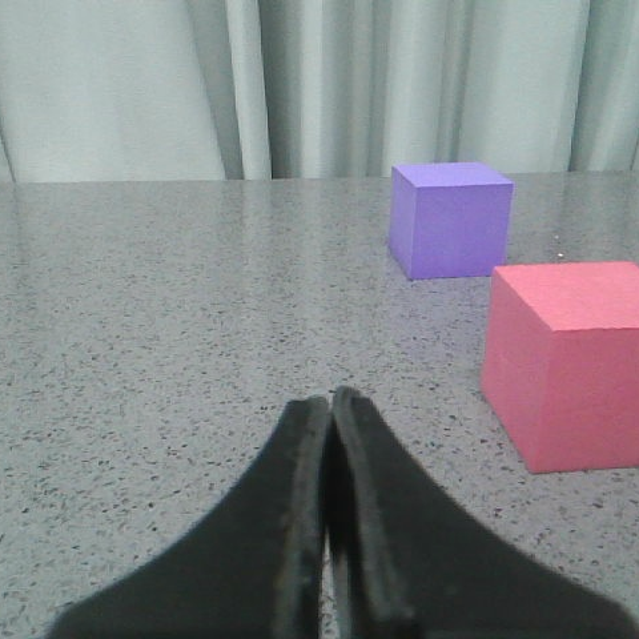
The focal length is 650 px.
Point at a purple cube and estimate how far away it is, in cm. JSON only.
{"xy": [449, 207], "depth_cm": 39.1}
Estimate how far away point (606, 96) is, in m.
0.662
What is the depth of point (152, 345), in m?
0.328
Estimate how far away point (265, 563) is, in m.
0.067
